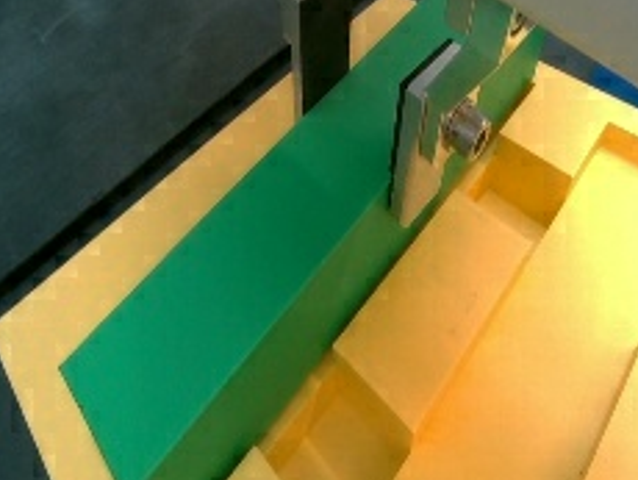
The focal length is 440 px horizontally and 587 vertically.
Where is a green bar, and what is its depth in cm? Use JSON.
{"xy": [192, 370], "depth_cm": 10.2}
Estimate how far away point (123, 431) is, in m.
0.095
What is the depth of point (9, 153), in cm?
23.3
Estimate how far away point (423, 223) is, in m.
0.167
